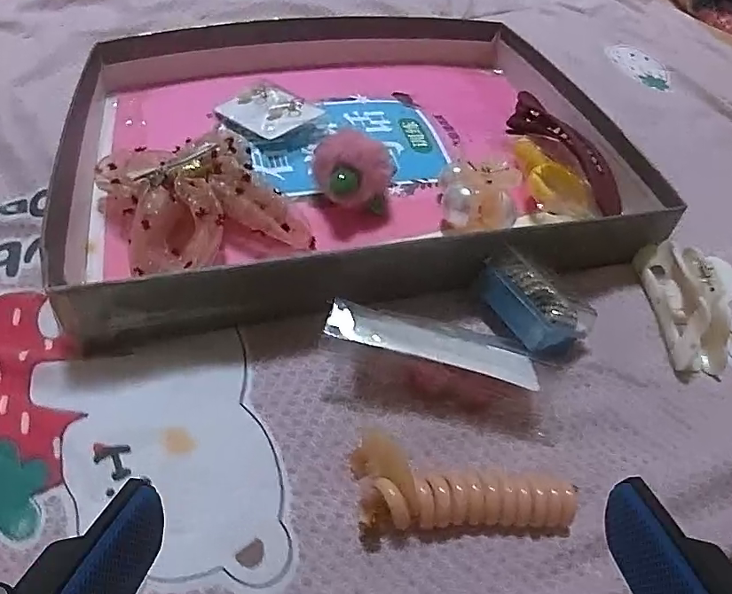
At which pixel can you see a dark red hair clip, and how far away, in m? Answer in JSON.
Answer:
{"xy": [592, 162], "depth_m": 0.287}

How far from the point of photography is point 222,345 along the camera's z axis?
0.209 metres

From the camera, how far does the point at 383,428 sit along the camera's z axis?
19.1cm

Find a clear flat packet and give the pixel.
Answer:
[436,349]

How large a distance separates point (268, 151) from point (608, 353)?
0.663 feet

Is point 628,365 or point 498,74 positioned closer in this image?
point 628,365

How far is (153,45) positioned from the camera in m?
0.321

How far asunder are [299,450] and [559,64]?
382 millimetres

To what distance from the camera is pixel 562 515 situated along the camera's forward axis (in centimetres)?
16.6

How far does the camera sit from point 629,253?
263mm

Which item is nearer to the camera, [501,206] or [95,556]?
[95,556]

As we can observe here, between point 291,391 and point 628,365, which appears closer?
point 291,391

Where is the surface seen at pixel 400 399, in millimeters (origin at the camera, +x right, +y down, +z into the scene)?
(13, 38, 199)

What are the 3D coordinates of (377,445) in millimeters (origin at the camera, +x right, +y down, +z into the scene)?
(4, 47, 168)

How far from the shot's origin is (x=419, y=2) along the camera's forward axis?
46.0 cm

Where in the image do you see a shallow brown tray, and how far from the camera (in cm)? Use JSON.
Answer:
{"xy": [365, 283], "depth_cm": 21.6}

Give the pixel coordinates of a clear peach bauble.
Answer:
(476, 199)

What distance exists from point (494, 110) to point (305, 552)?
306mm

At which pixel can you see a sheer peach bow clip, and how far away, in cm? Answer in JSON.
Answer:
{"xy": [187, 207], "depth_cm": 22.2}

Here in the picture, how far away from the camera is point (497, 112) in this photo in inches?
13.88

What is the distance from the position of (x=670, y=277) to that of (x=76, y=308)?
0.266 meters

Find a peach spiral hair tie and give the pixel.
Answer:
(462, 496)

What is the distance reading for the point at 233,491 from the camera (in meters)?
0.169
